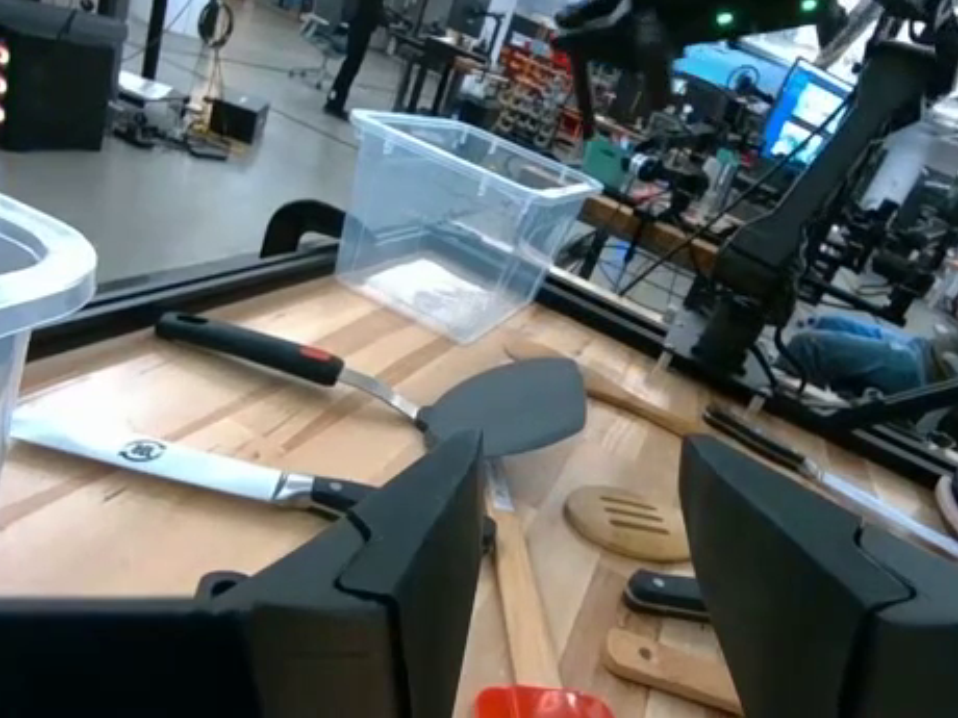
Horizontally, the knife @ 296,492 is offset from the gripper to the left.
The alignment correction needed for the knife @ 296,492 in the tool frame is 12.0 cm left and 11.9 cm down.
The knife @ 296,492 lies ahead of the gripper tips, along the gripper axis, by 18.9 cm.
